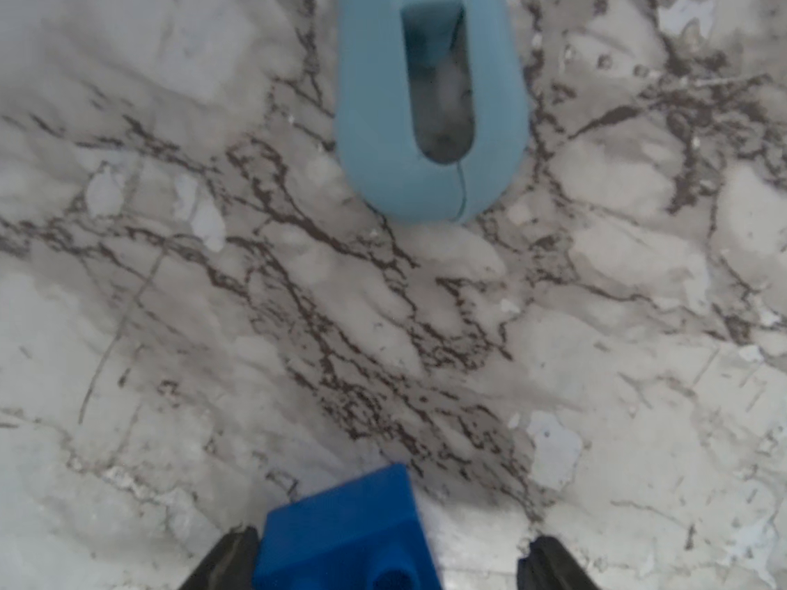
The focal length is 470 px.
[INFO] the blue square brick at (354,585) lateral offset: left 0.005 meters
